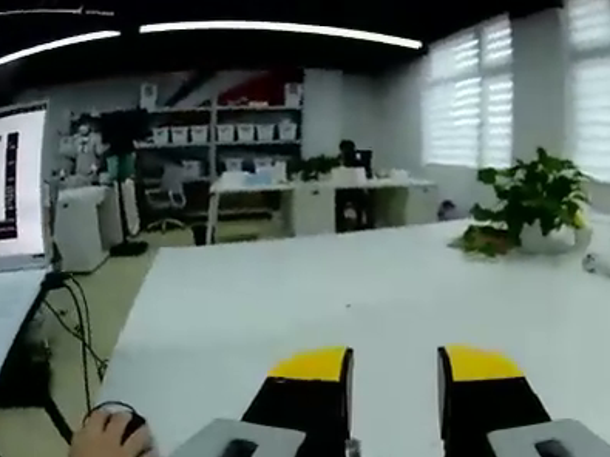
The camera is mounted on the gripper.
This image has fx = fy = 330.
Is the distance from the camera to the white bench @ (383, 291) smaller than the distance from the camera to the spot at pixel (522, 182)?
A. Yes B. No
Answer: A.
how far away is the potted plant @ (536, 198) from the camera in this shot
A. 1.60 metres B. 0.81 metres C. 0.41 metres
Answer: B.
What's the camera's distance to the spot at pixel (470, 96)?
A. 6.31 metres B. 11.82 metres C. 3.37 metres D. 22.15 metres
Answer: C.
